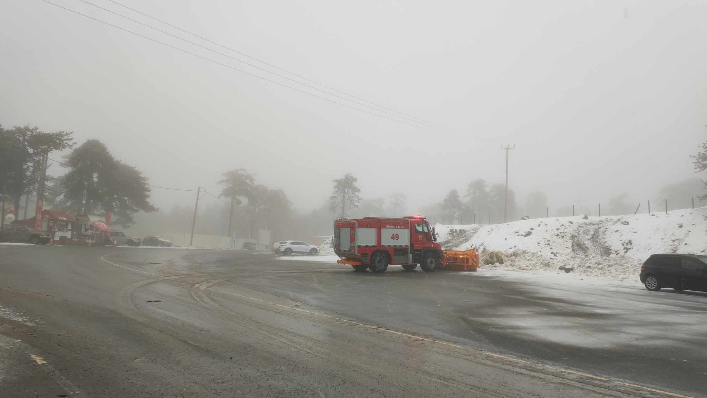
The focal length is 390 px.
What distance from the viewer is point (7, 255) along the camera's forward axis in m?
19.3

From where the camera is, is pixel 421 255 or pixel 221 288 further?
pixel 421 255

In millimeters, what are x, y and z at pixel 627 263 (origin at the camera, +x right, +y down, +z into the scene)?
(17070, 4033, 24172)

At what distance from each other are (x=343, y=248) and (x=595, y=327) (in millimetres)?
13605

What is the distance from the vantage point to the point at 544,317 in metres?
9.03

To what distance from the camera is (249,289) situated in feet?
39.4

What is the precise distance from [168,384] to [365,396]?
211 cm

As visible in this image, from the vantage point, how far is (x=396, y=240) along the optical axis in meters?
20.7

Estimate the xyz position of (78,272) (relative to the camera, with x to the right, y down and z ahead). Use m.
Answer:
(-10.06, 2.69, 14.20)

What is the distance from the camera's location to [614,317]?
9219 mm

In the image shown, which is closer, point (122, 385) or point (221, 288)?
point (122, 385)

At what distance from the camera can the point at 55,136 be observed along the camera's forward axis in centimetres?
4884

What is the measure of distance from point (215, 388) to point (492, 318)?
21.2ft

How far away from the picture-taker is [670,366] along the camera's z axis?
216 inches

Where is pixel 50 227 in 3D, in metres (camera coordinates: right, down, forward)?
(-29.77, 2.80, 38.12)

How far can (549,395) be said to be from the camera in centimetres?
426

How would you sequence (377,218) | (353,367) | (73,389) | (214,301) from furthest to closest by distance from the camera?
(377,218), (214,301), (353,367), (73,389)

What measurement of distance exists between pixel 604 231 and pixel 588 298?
21.4 meters

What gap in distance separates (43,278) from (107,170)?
51.1m

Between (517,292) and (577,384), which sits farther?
(517,292)

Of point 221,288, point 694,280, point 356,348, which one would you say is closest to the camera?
point 356,348

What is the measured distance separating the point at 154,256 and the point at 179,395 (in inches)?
1024

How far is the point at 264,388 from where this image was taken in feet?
13.5
